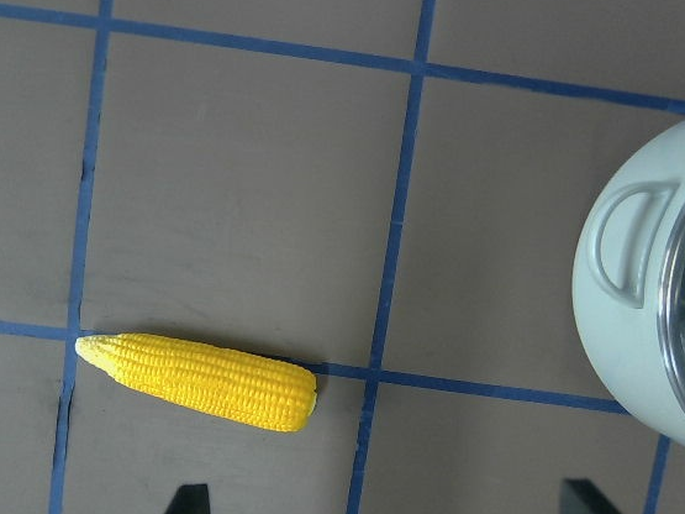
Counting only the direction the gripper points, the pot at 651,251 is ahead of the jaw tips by 16.4 cm.
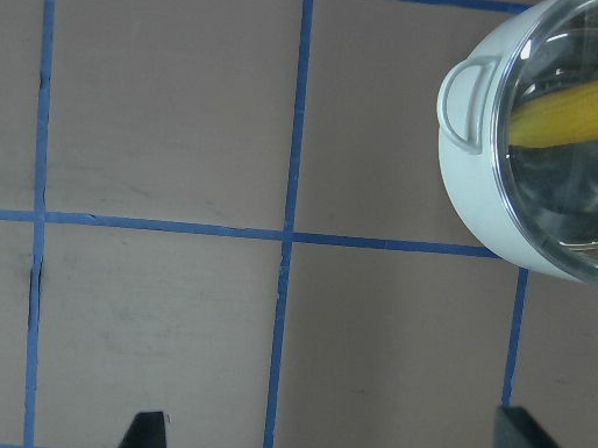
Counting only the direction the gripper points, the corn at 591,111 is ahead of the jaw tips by 29.1 cm.
